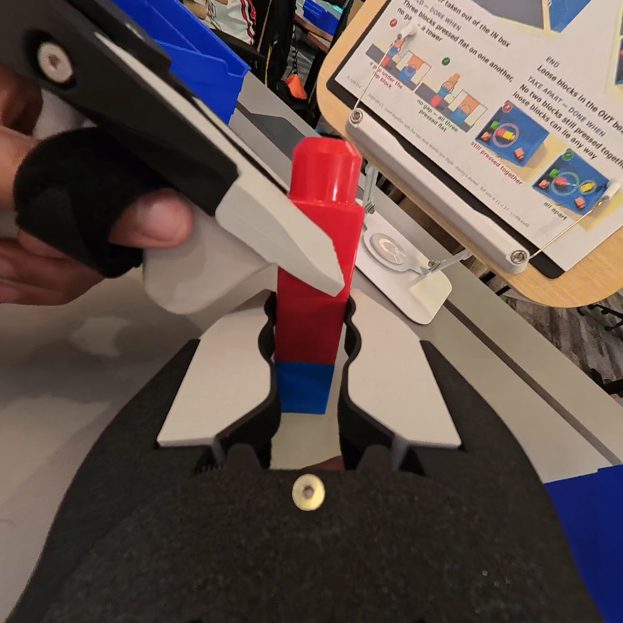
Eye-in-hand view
greater camera distance (the spot at pixel column 568, row 337, the spot at pixel column 529, row 401) ... the spot at pixel column 568, row 337
the spot at pixel column 469, row 344 compared to the spot at pixel column 293, row 96, nearer ... the spot at pixel column 469, row 344
sensor-to-spot at pixel column 612, row 431 distance ... 389mm
3D distance between the spot at pixel column 468, row 433 and the spot at pixel column 469, row 344 ... 345mm
nearer the camera, the spot at pixel column 468, row 433 or the spot at pixel column 3, row 264 ... the spot at pixel column 468, row 433
